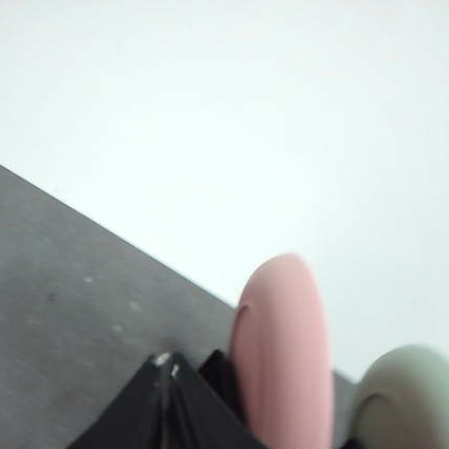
Q1. Which way must you shift to be aligned with the pink plate at (x=282, y=365): left or right? Reply in plain English.
A1. Right, as far as I can tell.

Q2. Would the hand remain short of the pink plate at (x=282, y=365) following a 0.08 m forward move along its axis?
A2. Yes.

